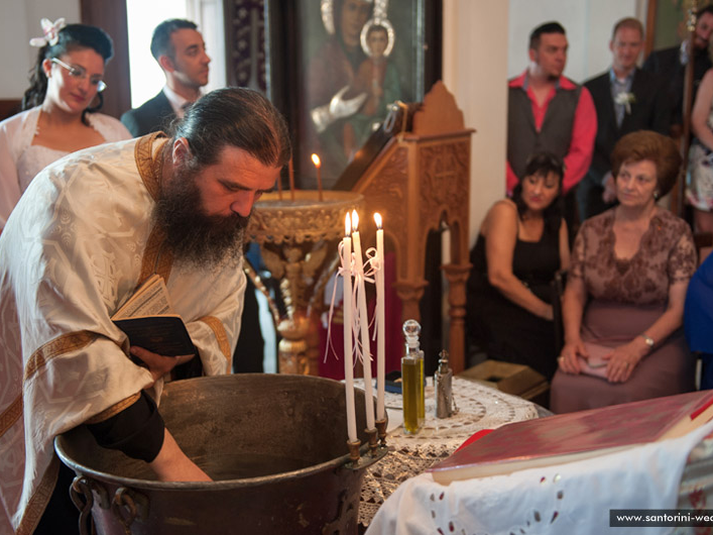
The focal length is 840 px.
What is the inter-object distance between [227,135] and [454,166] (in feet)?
8.45

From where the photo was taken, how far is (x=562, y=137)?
576 centimetres

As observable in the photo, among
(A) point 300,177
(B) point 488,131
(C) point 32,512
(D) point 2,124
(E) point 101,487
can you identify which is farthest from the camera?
(A) point 300,177

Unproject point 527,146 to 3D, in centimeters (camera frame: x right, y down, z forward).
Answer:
(116, -82, 567)

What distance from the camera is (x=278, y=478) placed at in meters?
1.25

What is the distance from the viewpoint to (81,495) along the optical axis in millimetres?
1632

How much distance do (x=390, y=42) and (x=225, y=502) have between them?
14.6ft

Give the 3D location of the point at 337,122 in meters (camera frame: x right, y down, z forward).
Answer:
(-0.13, -1.01, 5.85)

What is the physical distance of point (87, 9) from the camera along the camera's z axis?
403 centimetres

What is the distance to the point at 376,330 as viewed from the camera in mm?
1366

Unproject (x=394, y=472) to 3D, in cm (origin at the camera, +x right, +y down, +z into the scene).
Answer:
(9, 49, 201)

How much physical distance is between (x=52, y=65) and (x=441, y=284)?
269cm

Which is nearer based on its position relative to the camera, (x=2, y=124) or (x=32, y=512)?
(x=32, y=512)

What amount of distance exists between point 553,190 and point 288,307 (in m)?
1.69

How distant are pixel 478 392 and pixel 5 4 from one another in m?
2.85

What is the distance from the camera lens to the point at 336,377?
13.0 feet

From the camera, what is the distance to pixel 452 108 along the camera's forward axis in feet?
13.6

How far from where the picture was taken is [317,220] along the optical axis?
3145 millimetres

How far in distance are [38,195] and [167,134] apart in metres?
0.37

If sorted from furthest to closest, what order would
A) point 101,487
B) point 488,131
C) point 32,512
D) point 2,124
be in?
point 488,131 → point 2,124 → point 32,512 → point 101,487

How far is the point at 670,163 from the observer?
148 inches

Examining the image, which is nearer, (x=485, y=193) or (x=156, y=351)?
(x=156, y=351)

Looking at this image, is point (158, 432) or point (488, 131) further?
point (488, 131)
